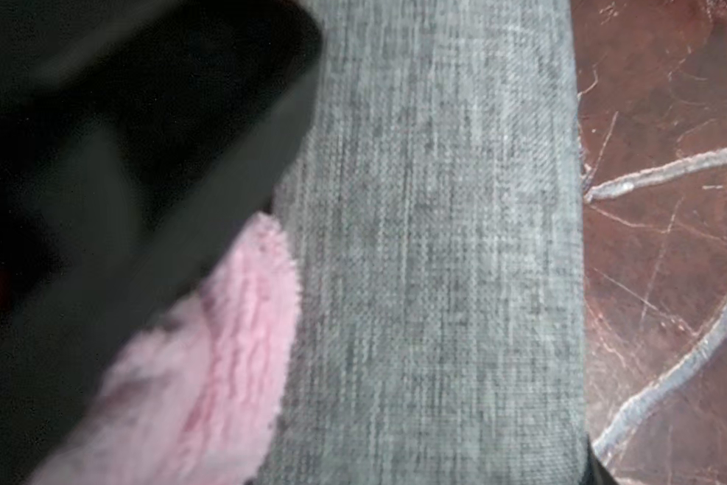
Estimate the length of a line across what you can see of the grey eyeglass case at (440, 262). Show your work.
Real size ~ 5.4 cm
Edge pixels: (297, 262), (582, 262)
Size in the image = 582 - 297 = 285 px
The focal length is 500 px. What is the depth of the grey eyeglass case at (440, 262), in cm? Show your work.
Depth = focal length * real size / size in the image = 500 * 5.4 / 285 = 9.5 cm
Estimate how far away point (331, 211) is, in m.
0.090
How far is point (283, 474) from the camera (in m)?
0.084
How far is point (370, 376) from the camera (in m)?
0.085
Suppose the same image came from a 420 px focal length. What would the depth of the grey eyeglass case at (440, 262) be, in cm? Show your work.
Depth = focal length * real size / size in the image = 420 * 5.4 / 285 = 8.0 cm
